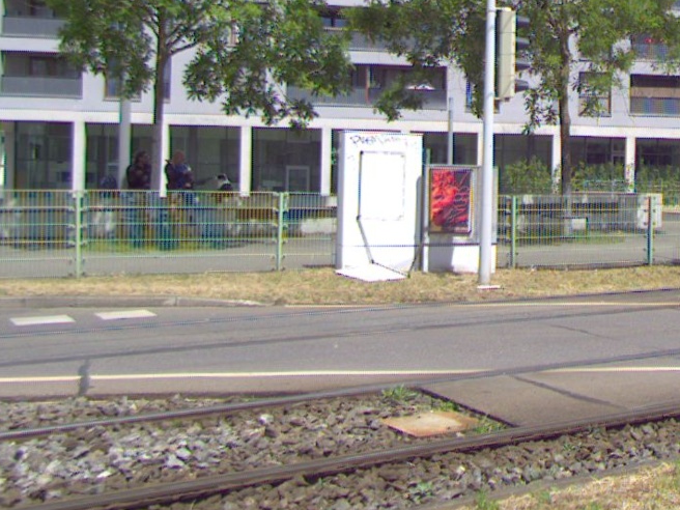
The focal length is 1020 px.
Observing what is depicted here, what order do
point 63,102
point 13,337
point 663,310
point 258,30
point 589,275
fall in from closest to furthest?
point 13,337 → point 663,310 → point 589,275 → point 258,30 → point 63,102

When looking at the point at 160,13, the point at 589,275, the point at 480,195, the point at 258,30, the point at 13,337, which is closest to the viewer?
the point at 13,337

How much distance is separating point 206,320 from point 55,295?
2.59 m

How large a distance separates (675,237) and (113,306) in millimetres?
12214

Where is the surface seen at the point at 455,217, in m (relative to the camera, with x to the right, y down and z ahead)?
(1.66, -0.51, 14.51)

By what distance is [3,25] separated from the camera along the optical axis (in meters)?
52.5

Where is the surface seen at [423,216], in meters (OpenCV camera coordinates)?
(1.18, -0.52, 14.38)

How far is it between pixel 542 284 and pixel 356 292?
2.68 meters

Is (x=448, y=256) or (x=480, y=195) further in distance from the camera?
(x=448, y=256)

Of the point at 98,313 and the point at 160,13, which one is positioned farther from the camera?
the point at 160,13

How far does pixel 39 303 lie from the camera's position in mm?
10814

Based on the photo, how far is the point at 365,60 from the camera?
54.0 metres

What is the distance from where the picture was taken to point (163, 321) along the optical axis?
9484mm

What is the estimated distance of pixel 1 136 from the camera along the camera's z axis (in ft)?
181

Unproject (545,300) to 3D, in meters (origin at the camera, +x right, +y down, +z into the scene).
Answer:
(2.13, 0.46, 10.47)

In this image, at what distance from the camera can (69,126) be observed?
5264 cm

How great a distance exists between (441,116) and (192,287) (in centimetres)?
4195

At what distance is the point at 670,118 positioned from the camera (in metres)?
51.7

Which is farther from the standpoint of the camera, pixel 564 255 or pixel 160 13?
pixel 160 13

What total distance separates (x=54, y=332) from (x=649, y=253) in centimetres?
1013

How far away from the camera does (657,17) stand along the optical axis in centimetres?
2077

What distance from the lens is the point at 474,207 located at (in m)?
14.6

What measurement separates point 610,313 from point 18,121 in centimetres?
5108
